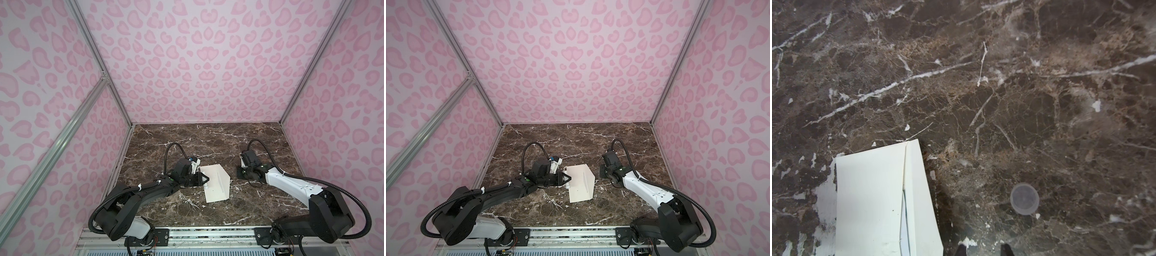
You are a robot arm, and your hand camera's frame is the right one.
Edge to edge, the round translucent cap at (1024, 198) spans 3 cm.
The round translucent cap at (1024, 198) appears at a camera distance of 17 cm.
The distance between the camera and the brown veined marble table at (1054, 76) comes out to 18 cm.
